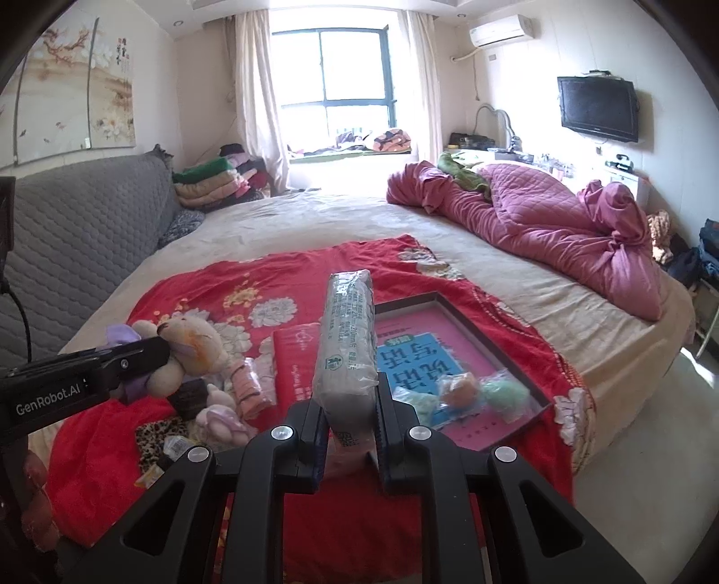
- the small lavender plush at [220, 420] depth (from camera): 1 foot.
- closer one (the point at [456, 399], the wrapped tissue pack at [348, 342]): The wrapped tissue pack at [348, 342].
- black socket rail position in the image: Black socket rail not found.
